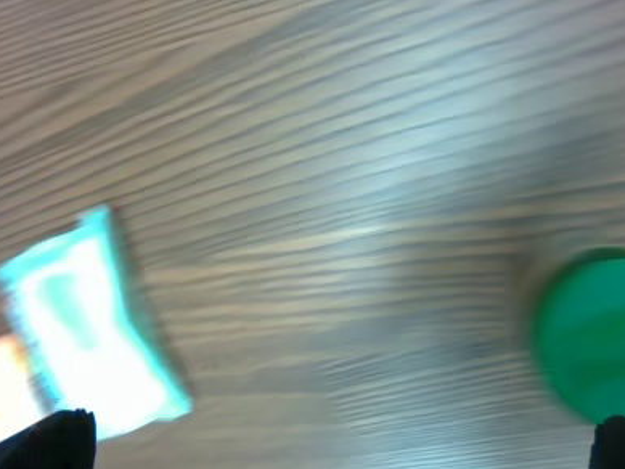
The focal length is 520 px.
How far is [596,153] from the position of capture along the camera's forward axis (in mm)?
249

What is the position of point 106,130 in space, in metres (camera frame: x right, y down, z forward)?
(-0.121, -0.061, 0.318)

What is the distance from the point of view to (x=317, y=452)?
308 mm

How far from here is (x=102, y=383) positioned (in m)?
0.317

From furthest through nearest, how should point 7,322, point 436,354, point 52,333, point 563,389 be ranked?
point 7,322 > point 52,333 > point 436,354 > point 563,389

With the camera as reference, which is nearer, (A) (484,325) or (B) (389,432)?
(A) (484,325)

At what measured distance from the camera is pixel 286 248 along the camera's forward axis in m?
0.297

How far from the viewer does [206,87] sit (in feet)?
0.979

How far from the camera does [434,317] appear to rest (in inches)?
11.03

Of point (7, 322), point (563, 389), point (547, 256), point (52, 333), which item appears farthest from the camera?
point (7, 322)

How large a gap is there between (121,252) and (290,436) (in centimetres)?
15.1

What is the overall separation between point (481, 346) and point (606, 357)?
3.81 inches

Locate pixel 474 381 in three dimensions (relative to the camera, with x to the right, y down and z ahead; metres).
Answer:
(0.089, 0.081, 0.278)

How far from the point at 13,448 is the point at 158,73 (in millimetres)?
262

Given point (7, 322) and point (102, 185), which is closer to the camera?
point (102, 185)

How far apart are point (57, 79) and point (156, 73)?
0.066 m

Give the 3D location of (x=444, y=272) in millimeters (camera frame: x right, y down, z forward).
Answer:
(71, 20, 276)

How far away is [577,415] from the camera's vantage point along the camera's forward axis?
186mm

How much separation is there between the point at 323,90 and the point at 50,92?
0.555 feet

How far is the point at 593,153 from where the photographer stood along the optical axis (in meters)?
0.250

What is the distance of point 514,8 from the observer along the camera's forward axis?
0.252m

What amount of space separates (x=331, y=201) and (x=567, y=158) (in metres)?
0.123

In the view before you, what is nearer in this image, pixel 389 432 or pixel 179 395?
pixel 389 432
